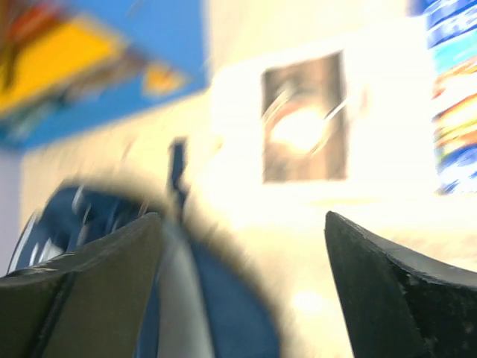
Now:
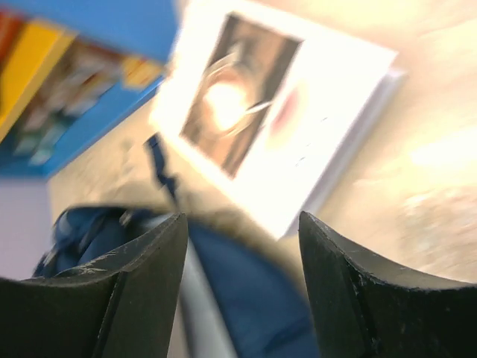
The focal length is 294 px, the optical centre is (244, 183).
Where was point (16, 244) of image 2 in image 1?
out of view
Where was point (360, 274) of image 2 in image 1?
on the gripper
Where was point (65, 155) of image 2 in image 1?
[52, 133]
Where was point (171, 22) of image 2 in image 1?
[200, 43]
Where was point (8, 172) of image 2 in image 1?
out of view
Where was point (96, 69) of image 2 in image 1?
[116, 65]
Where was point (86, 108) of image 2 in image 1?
[89, 94]
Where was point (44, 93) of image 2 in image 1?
hidden
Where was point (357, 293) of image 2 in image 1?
on the gripper
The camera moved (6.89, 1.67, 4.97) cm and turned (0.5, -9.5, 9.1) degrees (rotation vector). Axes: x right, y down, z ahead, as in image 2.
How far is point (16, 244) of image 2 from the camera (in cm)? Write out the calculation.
Match in image 1: out of view, so can't triangulate
Depth ≈ 63.6 cm
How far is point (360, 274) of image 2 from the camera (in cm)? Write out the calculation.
Match in image 1: it moves with the camera, so can't triangulate
Depth ≈ 7.1 cm
